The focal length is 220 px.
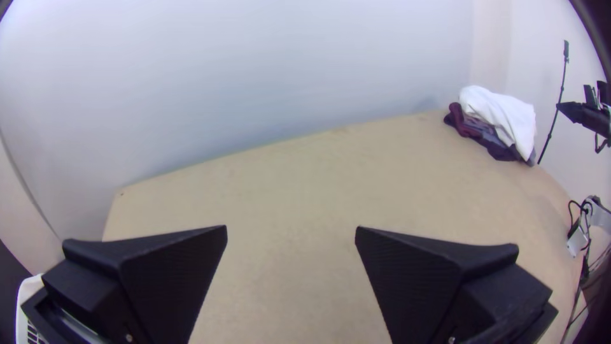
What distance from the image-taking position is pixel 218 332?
201 mm

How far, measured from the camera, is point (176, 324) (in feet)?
0.188

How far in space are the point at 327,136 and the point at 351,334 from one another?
436 millimetres

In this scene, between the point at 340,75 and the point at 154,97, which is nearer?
the point at 154,97

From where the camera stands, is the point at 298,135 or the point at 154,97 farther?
the point at 298,135

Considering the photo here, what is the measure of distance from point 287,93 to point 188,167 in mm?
291

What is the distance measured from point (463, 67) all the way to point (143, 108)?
1.249 meters

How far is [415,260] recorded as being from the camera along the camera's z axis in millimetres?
60

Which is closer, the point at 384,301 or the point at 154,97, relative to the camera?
the point at 384,301

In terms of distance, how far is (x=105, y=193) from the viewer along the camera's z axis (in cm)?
42.6

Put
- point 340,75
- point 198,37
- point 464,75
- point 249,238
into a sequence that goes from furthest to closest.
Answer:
point 464,75, point 340,75, point 198,37, point 249,238

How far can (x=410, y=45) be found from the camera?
548 mm

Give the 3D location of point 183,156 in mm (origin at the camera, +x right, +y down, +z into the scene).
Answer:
(-255, -48, 481)

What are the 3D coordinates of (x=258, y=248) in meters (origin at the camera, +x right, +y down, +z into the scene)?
(-0.045, 0.103, 0.298)

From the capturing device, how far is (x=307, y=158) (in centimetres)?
46.3

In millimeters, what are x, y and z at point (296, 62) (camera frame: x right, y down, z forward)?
(16, -267, 468)

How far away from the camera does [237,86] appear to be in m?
0.449

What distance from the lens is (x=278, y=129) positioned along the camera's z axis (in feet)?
1.794

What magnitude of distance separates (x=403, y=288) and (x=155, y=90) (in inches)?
19.78

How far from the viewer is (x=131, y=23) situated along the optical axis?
27.0 cm

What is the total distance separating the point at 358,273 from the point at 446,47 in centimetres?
91.5

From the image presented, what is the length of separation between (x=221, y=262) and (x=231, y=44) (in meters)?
0.411

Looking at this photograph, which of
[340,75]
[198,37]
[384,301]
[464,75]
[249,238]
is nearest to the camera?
[384,301]
